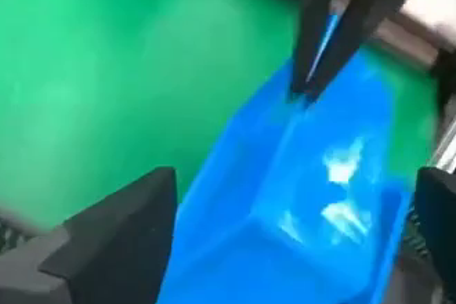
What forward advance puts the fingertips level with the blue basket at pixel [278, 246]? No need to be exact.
3 cm
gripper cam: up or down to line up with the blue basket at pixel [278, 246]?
Down
